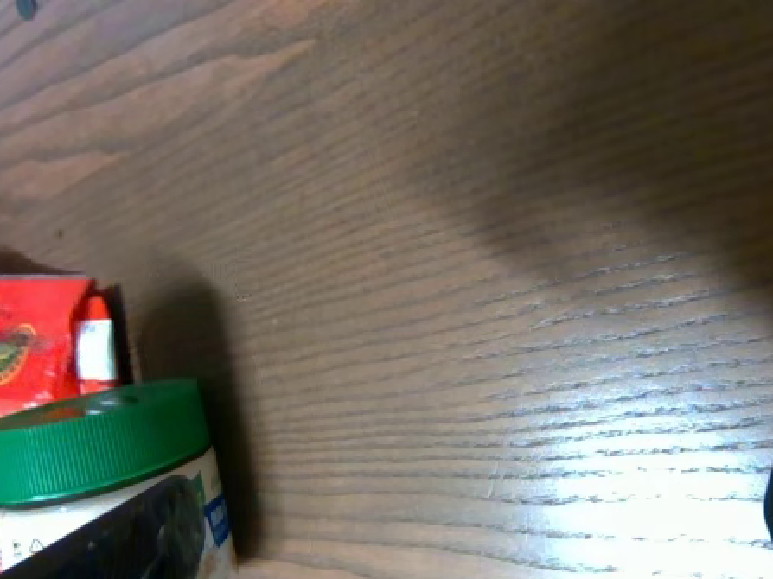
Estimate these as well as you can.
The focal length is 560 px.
In this image, is the jar at pixel 80,451 less than 9 inches from the tips of the fingers? Write 1 for yes and 0 for no.
1
